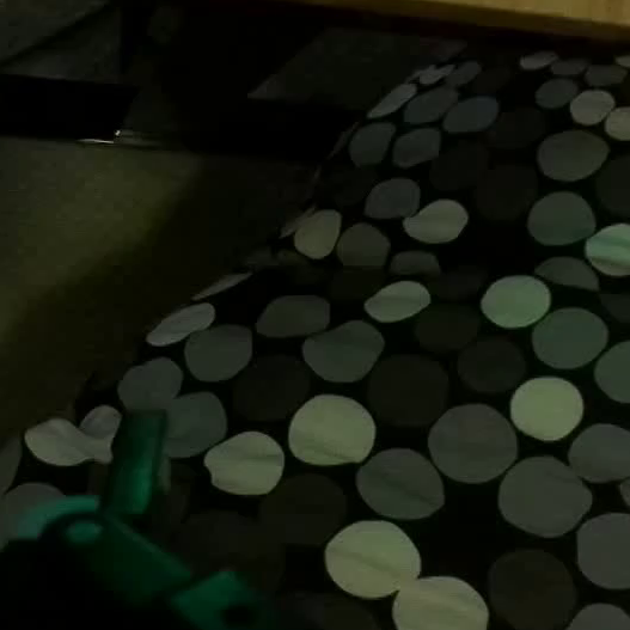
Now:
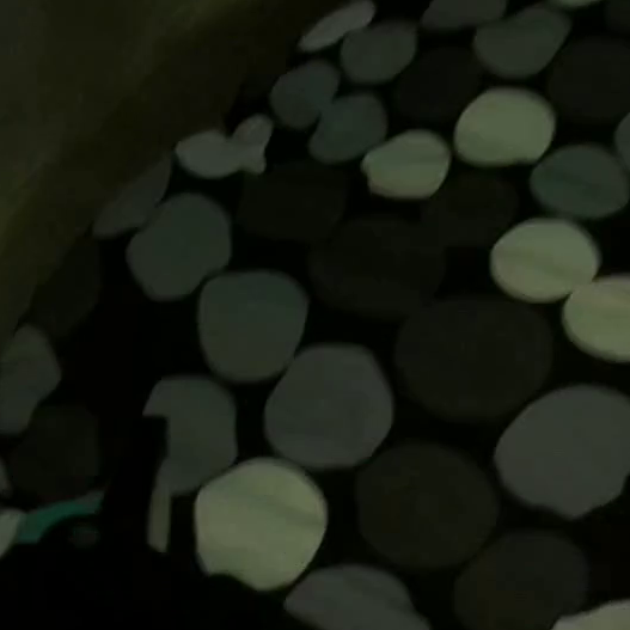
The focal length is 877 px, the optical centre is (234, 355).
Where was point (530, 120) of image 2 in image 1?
[355, 424]
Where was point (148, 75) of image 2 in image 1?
[4, 333]
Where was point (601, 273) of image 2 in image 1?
[428, 571]
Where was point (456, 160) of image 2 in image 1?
[292, 459]
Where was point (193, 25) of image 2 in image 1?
[49, 288]
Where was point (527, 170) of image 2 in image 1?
[356, 471]
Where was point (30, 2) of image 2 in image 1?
out of view
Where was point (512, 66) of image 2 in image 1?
[337, 374]
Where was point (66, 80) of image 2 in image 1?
out of view
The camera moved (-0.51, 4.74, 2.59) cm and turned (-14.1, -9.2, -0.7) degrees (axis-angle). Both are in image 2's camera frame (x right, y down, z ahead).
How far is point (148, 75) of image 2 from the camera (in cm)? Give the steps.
Same point in image 1: (4, 333)
Lens distortion: small
Without the rotation = (4, 333) rotated by (14.1, 9.2, 0.7) degrees = (146, 113)
Shift in y = 113 − 75 = 38 px
Pixels from centre = 113 − 355 = -242 px
Depth = (focal length × move down − pixels from centre × move ahead) ÷ shift = (877 × 4.74 − (-242) × 2.59) ÷ 38 = (4156.98 − (-626.78)) ÷ 38 = 4783.76 ÷ 38 = 125.9 cm
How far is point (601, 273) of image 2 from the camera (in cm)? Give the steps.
Same point in image 1: (428, 571)
Lens distortion: small
Without the rotation = (428, 571) rotated by (14.1, 9.2, 0.7) degrees = (573, 359)
Shift in y = 359 − 273 = 86 px
Pixels from centre = 359 − 355 = 4 px
Depth = (focal length × move down − pixels from centre × move ahead) ÷ shift = (877 × 4.74 − 4 × 2.59) ÷ 86 = (4156.98 − 10.36) ÷ 86 = 4146.62 ÷ 86 = 48.2 cm
